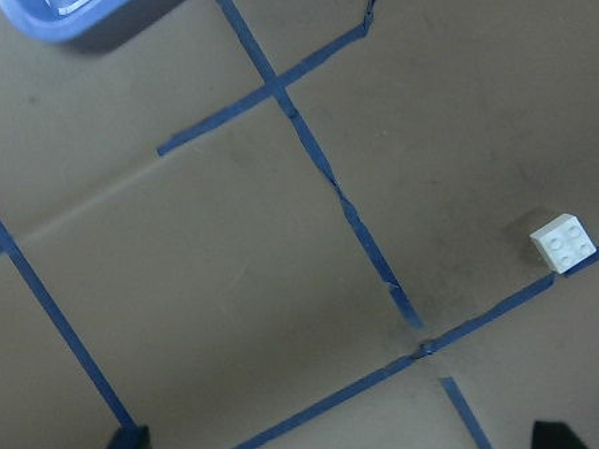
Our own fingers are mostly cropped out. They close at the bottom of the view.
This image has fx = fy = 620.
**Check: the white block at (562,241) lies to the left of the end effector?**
No

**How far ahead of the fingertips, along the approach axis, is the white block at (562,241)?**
30.2 cm along the approach axis.

